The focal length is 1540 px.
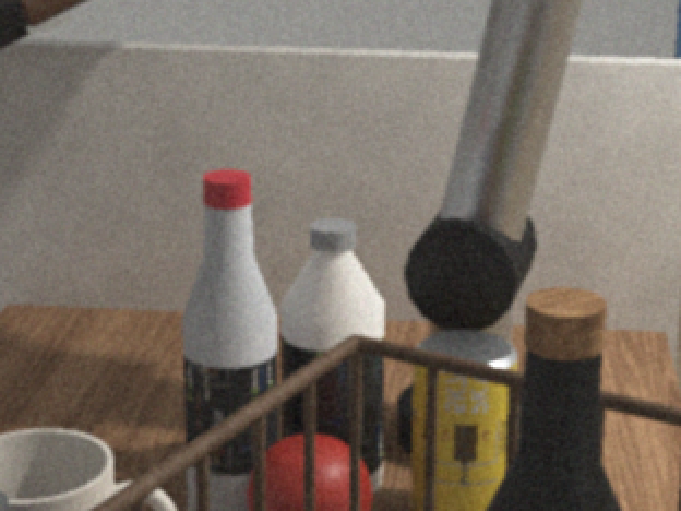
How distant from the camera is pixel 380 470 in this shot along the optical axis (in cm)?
106.3

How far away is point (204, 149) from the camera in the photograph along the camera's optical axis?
4.311 feet

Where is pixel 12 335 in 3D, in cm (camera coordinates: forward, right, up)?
(131.6, -27.7, -6.7)

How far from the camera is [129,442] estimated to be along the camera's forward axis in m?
1.13

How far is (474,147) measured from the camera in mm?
1026

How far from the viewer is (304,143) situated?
1.30 meters

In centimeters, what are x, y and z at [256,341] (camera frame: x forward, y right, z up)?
(97.1, -5.2, -5.4)

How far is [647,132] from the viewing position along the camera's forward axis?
126.6 cm

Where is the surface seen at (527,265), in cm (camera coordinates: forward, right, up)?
(106.9, 12.9, -0.7)

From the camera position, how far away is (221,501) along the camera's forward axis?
3.290ft

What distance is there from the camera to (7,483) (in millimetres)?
911

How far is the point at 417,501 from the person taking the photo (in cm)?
100.4
